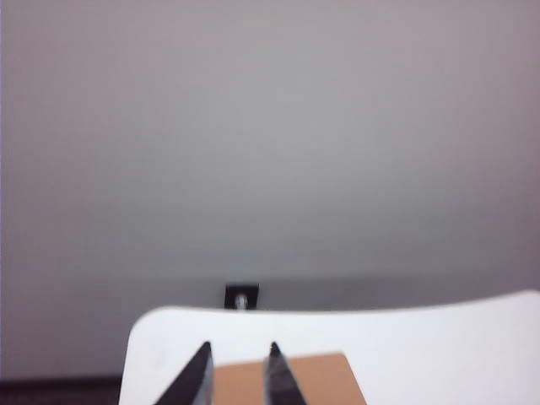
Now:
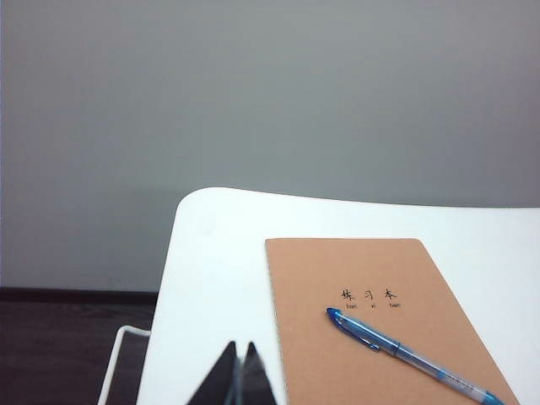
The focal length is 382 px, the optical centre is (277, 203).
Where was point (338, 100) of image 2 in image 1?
[280, 197]
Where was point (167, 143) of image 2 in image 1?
[120, 239]
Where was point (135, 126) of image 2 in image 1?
[89, 225]
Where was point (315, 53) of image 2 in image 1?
[257, 161]
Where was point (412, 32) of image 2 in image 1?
[339, 144]
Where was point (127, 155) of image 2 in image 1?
[81, 251]
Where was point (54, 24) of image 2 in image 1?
[12, 143]
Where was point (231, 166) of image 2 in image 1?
[183, 256]
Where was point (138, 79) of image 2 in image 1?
[93, 186]
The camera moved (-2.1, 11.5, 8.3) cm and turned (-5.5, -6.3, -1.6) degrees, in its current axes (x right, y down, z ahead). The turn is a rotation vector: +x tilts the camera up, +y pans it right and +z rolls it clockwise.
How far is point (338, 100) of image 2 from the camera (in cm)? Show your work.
Same point in image 1: (280, 197)
Lens distortion: small
With the camera's turn undone = (280, 197) rotated by (5.5, 6.3, 1.6) degrees = (323, 161)
Parallax in y = 161 − 100 = 61 px
Pixels from centre = 161 − 203 = -42 px
Depth = (focal length × move down − pixels from centre × move ahead) ÷ parallax = (382 × 11.5 − (-42) × 8.3) ÷ 61 = (4393 − (-348.6)) ÷ 61 = 4741.6 ÷ 61 = 77.7 cm
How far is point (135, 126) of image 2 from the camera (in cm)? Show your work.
Same point in image 1: (89, 225)
Lens distortion: small
With the camera's turn undone = (89, 225) rotated by (5.5, 6.3, 1.6) degrees = (139, 184)
Parallax in y = 184 − 126 = 58 px
Pixels from centre = 184 − 203 = -19 px
Depth = (focal length × move down − pixels from centre × move ahead) ÷ parallax = (382 × 11.5 − (-19) × 8.3) ÷ 58 = (4393 − (-157.7)) ÷ 58 = 4550.7 ÷ 58 = 78.5 cm
